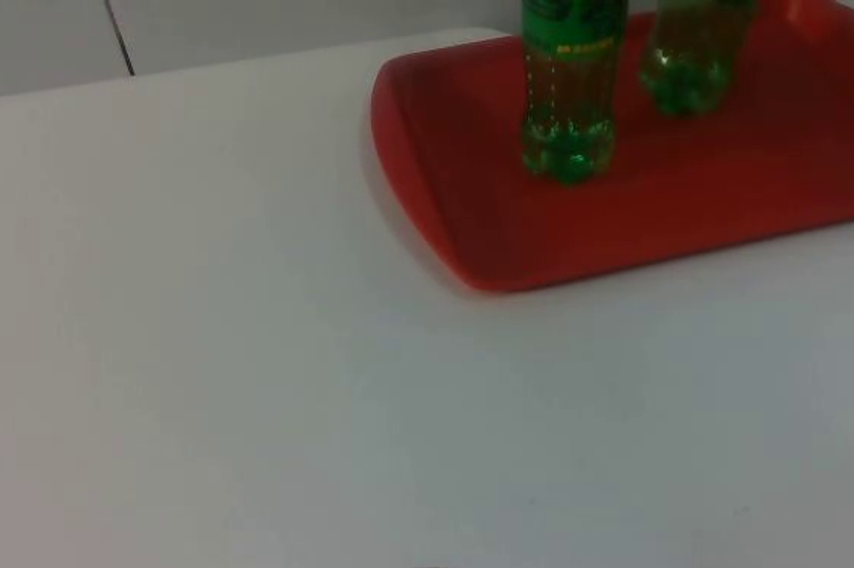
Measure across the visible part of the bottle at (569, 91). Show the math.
Physical size ≈ 5.3 cm
Edges: (527, 91), (613, 91)
Apparent size = 613 - 527 = 86 px
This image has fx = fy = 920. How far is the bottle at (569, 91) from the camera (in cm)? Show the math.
Distance = focal length * physical size / apparent size = 920 * 5.3 / 86 = 56.7 cm
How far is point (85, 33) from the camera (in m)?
0.676
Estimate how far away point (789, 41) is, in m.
0.723
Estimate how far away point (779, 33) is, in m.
0.731
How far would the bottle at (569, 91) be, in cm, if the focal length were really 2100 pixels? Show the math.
Distance = focal length * physical size / apparent size = 2100 * 5.3 / 86 = 129.4 cm
